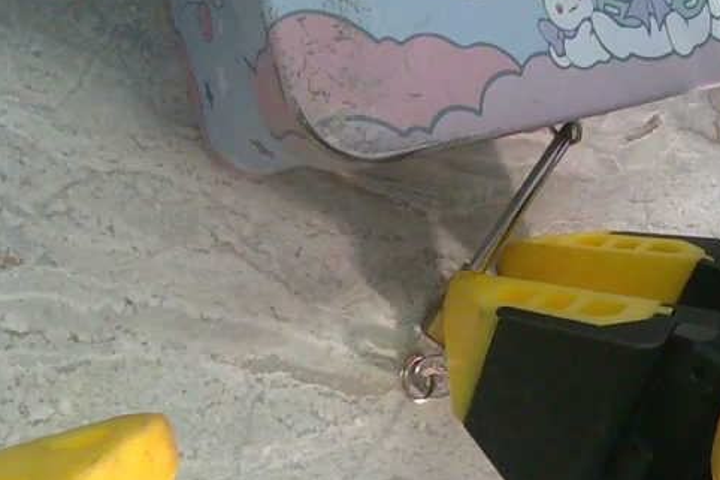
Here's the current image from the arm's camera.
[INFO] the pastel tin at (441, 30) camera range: 4 in.
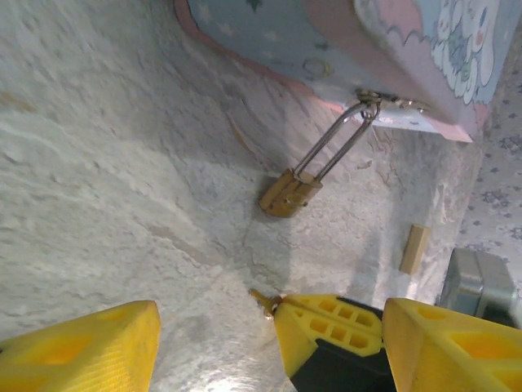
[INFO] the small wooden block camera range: 15 in.
